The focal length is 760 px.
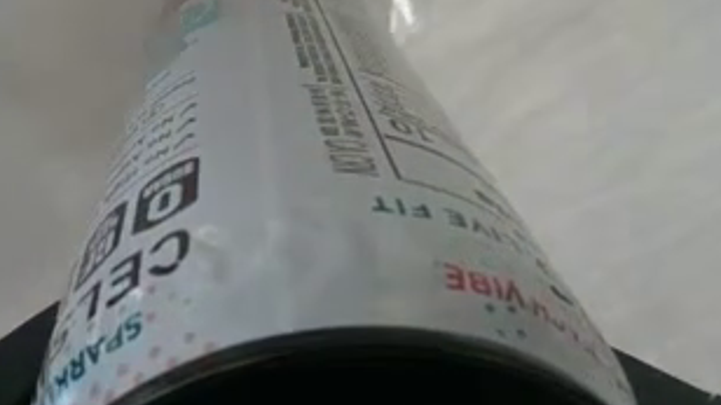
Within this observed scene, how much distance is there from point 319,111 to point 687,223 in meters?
0.252

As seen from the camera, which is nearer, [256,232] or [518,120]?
[256,232]

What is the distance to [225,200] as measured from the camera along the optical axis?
8.0 cm

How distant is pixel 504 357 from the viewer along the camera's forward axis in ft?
0.216

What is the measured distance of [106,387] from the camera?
0.209 feet

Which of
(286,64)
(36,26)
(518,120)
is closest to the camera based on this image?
(286,64)

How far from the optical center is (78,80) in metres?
0.260

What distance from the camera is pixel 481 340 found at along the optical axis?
6.6cm

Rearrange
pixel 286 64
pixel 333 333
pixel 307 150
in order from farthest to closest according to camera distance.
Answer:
pixel 286 64, pixel 307 150, pixel 333 333

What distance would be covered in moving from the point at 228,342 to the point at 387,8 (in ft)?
0.719

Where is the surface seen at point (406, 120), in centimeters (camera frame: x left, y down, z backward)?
(-0.6, -1.1, -10.1)

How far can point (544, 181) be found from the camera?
11.76 inches

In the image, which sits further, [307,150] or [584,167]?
[584,167]

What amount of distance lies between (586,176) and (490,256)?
234 millimetres

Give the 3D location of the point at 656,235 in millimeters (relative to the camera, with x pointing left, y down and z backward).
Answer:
(-111, 13, -314)

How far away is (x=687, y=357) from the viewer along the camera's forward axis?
337 mm

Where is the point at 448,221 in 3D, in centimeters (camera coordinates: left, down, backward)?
(-0.9, 0.2, -8.0)

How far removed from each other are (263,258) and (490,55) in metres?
0.221

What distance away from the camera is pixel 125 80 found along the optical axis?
26.2cm

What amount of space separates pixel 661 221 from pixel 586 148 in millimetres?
44

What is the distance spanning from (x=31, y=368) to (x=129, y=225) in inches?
0.76

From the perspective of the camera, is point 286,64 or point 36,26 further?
point 36,26

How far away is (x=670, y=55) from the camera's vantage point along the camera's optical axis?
0.940 ft
